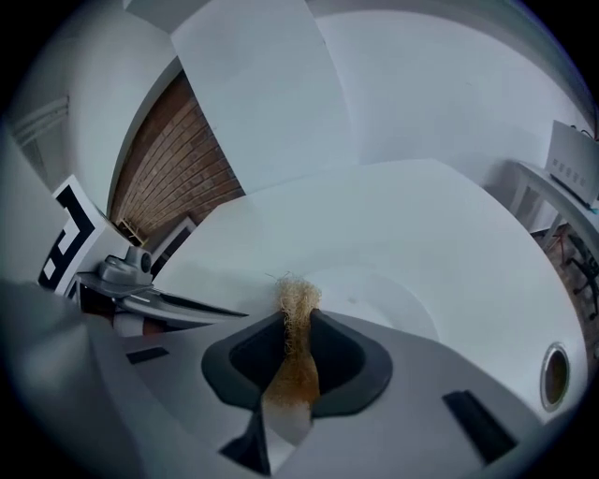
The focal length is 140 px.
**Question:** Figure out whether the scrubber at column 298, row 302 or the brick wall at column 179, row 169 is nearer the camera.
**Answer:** The scrubber

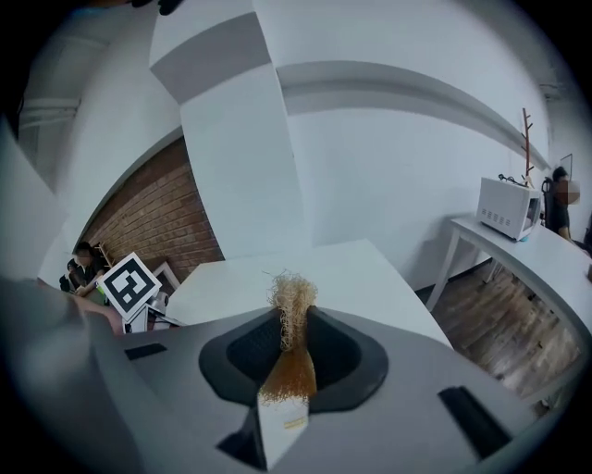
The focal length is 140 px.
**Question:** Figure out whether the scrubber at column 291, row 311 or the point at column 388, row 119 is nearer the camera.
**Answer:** The scrubber at column 291, row 311

